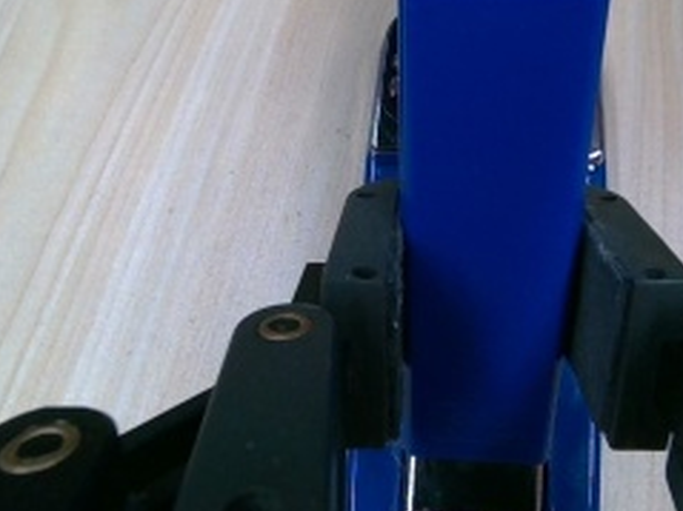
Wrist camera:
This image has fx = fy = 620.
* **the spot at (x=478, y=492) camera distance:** 0.113 m
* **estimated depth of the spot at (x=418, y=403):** 0.094 m
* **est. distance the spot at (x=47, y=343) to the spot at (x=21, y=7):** 0.112 m
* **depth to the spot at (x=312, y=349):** 0.069 m
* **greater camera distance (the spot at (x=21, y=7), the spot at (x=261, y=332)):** The spot at (x=21, y=7)
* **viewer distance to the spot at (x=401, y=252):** 0.084 m
